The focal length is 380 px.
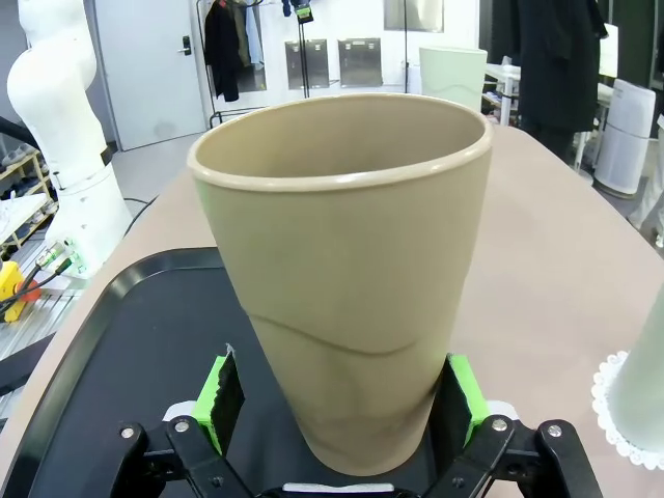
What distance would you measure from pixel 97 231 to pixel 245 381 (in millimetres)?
466

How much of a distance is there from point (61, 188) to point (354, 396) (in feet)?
1.93

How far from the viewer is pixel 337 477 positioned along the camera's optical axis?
16.6cm

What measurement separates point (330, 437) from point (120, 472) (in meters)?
0.09

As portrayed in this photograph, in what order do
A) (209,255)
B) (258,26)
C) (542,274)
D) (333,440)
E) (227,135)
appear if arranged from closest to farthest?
1. (227,135)
2. (333,440)
3. (542,274)
4. (209,255)
5. (258,26)

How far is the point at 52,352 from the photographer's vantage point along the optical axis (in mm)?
238

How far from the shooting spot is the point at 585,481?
2.43 inches

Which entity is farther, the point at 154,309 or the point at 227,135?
the point at 154,309

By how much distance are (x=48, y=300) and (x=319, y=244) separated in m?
0.67

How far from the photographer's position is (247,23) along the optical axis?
3.00 m

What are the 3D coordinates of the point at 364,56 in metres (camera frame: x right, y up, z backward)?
(0.269, 1.986, -3.320)

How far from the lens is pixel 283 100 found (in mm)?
3529

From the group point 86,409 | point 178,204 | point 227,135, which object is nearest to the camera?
point 227,135

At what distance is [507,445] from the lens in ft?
0.27

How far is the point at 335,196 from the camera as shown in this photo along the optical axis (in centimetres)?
6.3

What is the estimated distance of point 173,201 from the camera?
1.424 ft

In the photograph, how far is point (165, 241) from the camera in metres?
0.36

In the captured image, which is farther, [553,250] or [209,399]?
[553,250]

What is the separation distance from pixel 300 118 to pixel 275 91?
3784 millimetres

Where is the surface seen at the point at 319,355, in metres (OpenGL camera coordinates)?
(-0.005, -0.026, -0.099)

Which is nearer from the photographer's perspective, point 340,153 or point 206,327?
point 340,153

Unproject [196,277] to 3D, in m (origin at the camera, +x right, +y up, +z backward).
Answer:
(-0.119, -0.015, -0.304)

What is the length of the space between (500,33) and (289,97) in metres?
2.27
